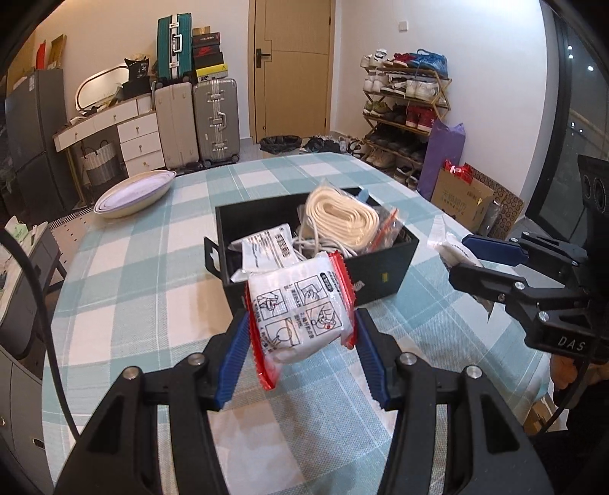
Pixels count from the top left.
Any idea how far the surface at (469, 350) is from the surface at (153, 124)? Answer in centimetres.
around 207.6 centimetres
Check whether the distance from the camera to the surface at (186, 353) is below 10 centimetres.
no
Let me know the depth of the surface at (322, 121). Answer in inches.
around 95.6 inches
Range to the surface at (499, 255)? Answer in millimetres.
around 140 millimetres
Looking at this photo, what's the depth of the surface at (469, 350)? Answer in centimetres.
around 18.7 centimetres
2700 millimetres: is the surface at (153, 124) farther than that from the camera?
no
